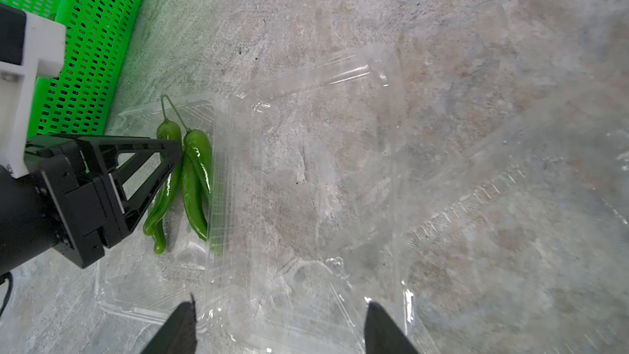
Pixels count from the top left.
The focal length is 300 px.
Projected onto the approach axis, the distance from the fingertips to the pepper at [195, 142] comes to seven inches.
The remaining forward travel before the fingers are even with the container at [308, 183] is six inches.
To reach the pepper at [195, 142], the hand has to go left.
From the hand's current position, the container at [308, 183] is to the right.
